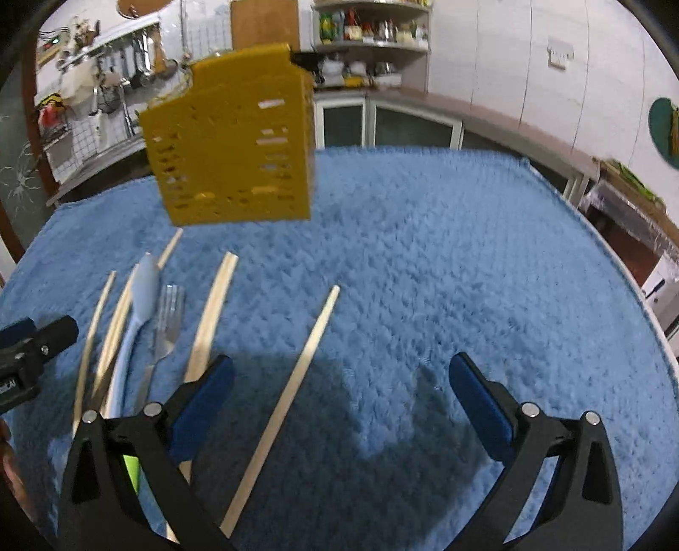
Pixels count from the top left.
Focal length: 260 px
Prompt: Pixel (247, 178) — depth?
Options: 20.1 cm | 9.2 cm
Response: 20.1 cm

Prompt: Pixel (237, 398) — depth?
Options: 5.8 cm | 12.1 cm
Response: 12.1 cm

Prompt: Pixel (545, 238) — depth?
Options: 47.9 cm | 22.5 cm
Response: 22.5 cm

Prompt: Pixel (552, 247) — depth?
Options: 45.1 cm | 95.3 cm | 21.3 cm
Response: 21.3 cm

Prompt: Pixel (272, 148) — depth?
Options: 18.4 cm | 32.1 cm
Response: 18.4 cm

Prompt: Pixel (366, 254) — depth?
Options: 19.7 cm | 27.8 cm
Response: 19.7 cm

